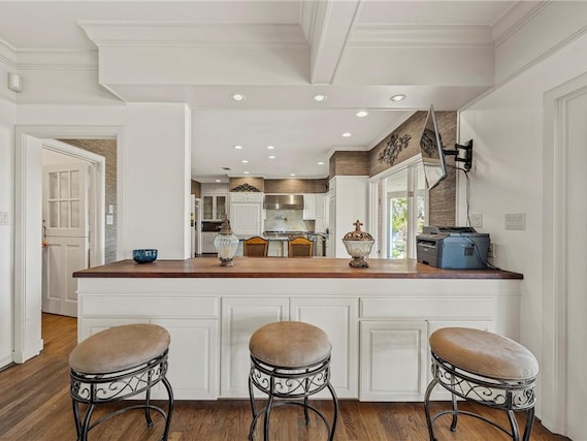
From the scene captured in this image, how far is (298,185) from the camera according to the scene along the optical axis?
26.1ft

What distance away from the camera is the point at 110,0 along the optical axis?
66.2 inches

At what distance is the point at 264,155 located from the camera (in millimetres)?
5389

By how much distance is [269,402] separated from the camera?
1317 millimetres

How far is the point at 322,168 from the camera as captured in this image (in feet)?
22.1

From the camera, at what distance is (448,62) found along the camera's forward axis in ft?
6.68

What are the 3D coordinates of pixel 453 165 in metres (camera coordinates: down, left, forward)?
(-0.47, -1.38, 2.39)

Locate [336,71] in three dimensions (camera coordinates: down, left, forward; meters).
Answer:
(-1.04, -0.30, 1.91)

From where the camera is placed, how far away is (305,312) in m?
1.79

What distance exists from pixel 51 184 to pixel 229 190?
429cm

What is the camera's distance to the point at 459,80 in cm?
203

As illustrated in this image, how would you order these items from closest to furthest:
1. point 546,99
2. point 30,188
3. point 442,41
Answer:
1. point 546,99
2. point 442,41
3. point 30,188

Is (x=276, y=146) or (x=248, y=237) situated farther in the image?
(x=248, y=237)

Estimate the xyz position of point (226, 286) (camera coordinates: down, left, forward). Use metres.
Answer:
(0.44, 0.45, 1.78)

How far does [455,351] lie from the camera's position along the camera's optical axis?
1327 millimetres

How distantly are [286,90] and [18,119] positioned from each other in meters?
2.32

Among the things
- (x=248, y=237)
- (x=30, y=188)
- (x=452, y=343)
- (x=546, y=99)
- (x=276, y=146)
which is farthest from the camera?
(x=248, y=237)

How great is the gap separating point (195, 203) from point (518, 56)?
7.66 meters

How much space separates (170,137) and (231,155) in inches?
123

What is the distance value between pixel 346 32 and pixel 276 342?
1690 millimetres

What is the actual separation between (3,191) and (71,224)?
129 cm

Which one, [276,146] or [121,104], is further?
[276,146]

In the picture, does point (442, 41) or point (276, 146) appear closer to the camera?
point (442, 41)
